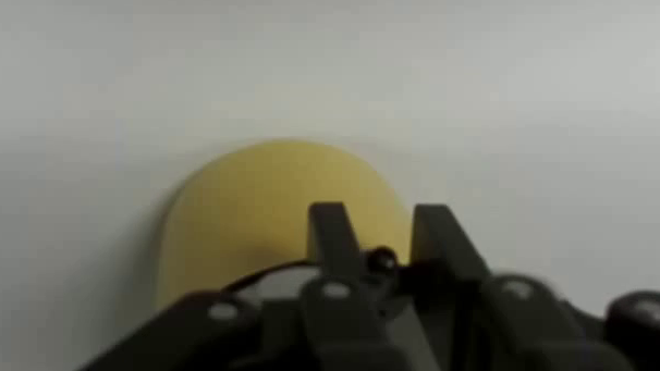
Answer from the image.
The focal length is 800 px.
In this image, the depth of the mug at column 237, row 217 is roughly 23.1 cm.
The camera depth at the spot at pixel column 51, row 354 is 28.7 cm.
Judging by eye, the spot at pixel column 532, row 366 is 10.7 cm from the camera.
The spot at pixel column 263, row 11 lies at roughly 24.4 cm from the camera.
The camera sees the spot at pixel column 157, row 336 at a depth of 11.3 cm.
The Euclidean distance from the spot at pixel column 207, row 46 to the spot at pixel column 263, row 11 measures 2.0 cm.
From the lens, the spot at pixel column 207, row 46 is about 24.6 cm away.
